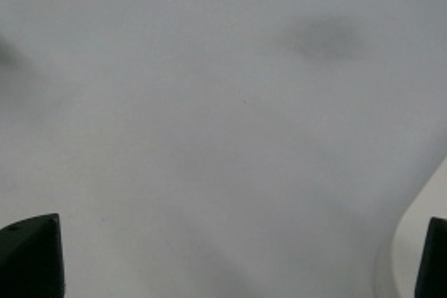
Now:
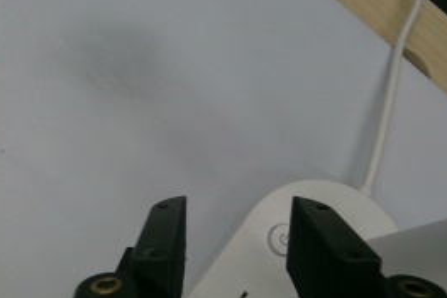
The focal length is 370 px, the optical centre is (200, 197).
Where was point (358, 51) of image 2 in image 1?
out of view
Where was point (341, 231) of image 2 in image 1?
on the gripper
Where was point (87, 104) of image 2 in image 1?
[305, 66]
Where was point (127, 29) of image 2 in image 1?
[329, 16]
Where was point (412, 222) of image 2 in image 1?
out of view
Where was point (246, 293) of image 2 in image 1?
out of view
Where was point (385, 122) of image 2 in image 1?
out of view
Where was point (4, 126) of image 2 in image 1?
[243, 87]
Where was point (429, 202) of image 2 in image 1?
out of view
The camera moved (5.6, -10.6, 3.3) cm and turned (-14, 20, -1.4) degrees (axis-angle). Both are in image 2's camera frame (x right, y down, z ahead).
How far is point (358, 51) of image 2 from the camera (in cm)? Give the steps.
In image 1: out of view, so can't triangulate
Depth ≈ 26.6 cm
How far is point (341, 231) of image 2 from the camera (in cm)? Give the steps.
In image 1: it moves with the camera, so can't triangulate
Depth ≈ 8.5 cm
